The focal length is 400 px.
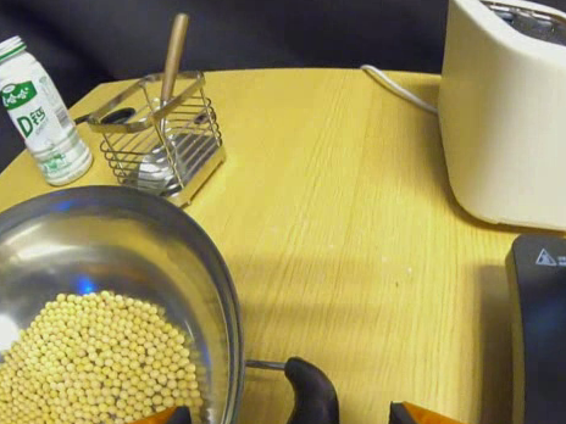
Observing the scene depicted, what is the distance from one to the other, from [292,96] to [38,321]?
16.47 inches

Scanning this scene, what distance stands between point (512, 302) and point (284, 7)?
1.960 ft

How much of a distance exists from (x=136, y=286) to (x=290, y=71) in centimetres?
45.6

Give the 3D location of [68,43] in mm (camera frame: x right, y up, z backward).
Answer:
(-403, 375, -606)

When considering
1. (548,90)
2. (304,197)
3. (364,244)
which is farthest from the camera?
(304,197)

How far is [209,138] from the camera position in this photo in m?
0.38

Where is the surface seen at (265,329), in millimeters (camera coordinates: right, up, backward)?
(-12, -89, -252)

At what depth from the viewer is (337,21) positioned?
57.8 centimetres

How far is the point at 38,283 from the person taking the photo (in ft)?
0.84

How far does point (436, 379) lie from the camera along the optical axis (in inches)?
8.10

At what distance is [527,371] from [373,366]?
96 millimetres

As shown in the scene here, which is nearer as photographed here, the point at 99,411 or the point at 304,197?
the point at 99,411

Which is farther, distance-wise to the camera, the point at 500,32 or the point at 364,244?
the point at 364,244

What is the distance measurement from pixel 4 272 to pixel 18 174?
282 millimetres

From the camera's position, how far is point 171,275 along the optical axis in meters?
0.24

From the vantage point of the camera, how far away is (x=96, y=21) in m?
0.58

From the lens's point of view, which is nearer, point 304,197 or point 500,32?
point 500,32

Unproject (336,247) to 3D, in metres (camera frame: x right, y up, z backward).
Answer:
(0.041, -0.031, -0.298)

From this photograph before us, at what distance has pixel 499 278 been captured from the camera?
0.833 feet

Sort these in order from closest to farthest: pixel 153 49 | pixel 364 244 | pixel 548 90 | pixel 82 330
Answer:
pixel 548 90 → pixel 82 330 → pixel 364 244 → pixel 153 49

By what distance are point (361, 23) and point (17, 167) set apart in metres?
0.59

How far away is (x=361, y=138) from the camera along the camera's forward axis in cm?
40.9

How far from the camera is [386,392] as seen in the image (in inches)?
8.08
